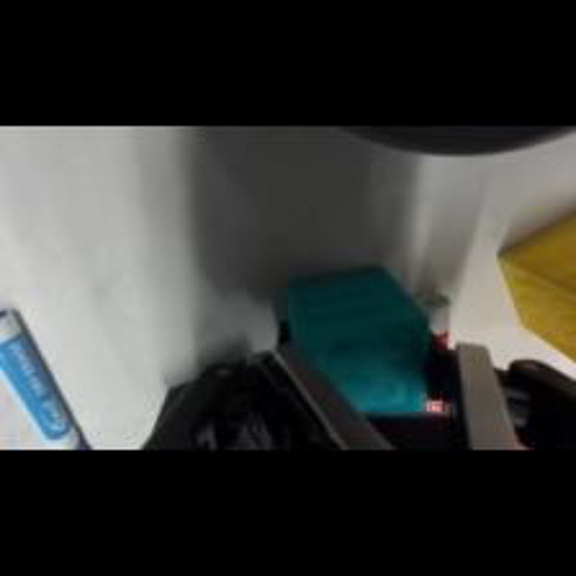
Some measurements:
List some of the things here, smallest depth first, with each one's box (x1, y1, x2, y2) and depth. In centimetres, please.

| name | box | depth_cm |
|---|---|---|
| yellow block | [499, 216, 576, 360] | 14.9 |
| blue dry erase marker | [0, 311, 87, 450] | 16.6 |

